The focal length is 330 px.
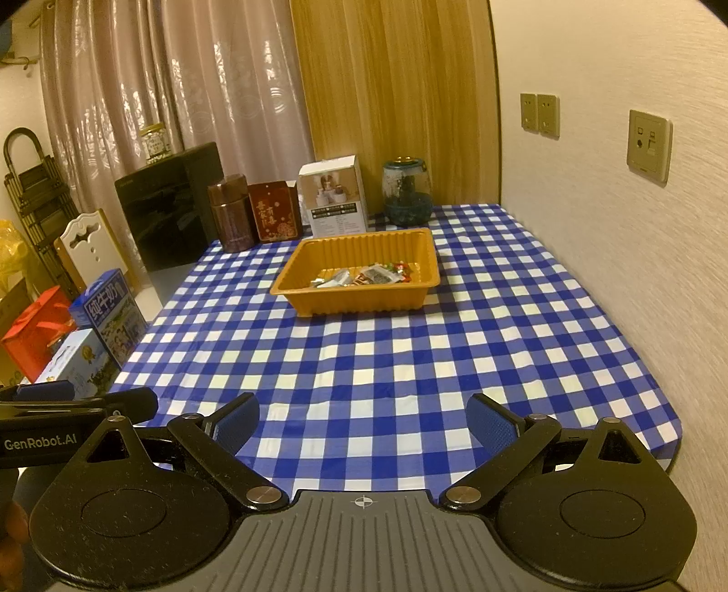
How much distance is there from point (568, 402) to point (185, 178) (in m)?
1.126

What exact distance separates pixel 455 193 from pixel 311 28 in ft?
2.002

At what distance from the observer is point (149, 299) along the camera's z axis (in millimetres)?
1326

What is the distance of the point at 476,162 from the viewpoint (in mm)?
852

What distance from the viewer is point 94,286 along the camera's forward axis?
861 millimetres

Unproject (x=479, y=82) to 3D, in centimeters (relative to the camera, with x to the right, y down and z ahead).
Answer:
(30.8, -61.7, 71.2)

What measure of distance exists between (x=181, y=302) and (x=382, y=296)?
46.5 cm

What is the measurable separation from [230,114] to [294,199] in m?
1.094

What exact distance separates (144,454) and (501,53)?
991 millimetres

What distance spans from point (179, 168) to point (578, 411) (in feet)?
3.799

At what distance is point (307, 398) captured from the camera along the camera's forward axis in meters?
0.438

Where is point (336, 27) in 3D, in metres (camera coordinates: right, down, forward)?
(-0.067, -0.720, 0.625)

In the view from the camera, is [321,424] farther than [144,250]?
No

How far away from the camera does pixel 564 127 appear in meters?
0.490

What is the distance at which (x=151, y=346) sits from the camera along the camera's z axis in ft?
1.864

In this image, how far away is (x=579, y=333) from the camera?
0.454 meters

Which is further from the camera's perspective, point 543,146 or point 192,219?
point 192,219

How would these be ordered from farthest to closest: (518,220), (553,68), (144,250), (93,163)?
(93,163) > (144,250) > (518,220) > (553,68)

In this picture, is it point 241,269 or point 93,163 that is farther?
point 93,163

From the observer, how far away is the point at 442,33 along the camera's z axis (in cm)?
63.4

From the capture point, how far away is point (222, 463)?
6.6cm

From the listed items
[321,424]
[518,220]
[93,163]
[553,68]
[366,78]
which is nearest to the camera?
[321,424]

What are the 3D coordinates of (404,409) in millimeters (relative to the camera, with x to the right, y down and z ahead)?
(49, 115, 401)
